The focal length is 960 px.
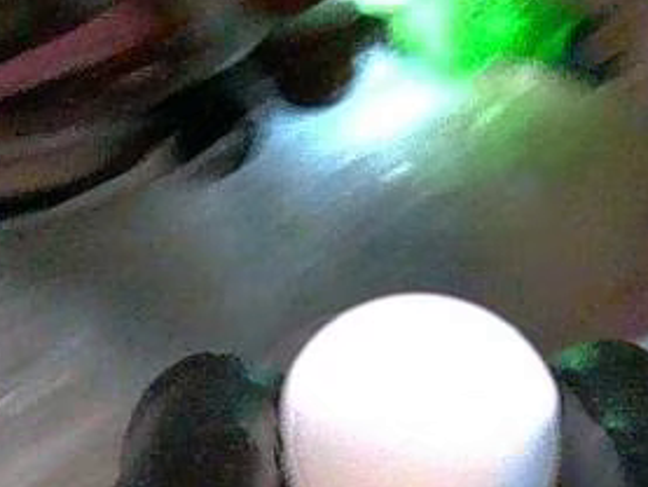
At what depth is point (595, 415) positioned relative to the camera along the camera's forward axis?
0.08m

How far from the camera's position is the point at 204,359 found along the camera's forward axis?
0.10 m

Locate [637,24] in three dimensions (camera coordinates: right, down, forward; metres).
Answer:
(0.134, -0.093, 0.414)

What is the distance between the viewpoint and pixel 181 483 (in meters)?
0.07

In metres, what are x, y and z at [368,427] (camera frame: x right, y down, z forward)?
(0.004, 0.017, 0.087)

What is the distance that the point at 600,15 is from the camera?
1.387 ft

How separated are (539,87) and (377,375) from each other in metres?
0.37

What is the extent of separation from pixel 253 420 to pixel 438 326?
0.02 m

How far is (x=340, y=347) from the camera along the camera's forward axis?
3.56 inches

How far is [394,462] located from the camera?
0.09m

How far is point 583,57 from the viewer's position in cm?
43.2

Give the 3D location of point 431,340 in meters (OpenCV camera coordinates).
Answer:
(0.010, 0.009, 0.090)

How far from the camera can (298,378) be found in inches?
3.54

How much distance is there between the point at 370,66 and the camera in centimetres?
48.8
